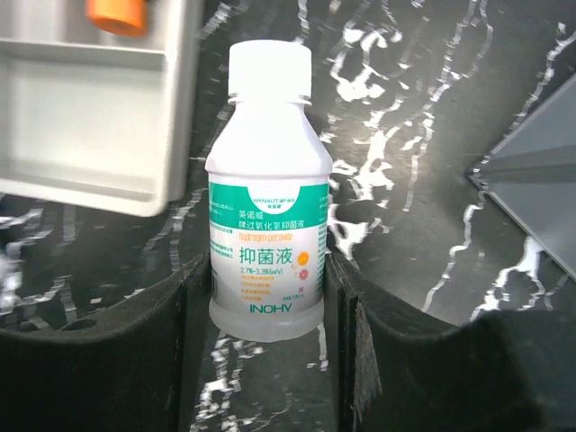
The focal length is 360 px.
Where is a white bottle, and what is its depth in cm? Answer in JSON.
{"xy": [268, 164], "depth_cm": 11.0}
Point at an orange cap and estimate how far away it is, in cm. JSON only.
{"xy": [121, 17], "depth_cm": 18.8}
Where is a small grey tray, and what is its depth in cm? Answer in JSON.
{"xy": [96, 101], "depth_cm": 23.0}
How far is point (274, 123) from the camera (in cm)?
11.5
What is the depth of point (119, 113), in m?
0.23
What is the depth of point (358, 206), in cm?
20.7
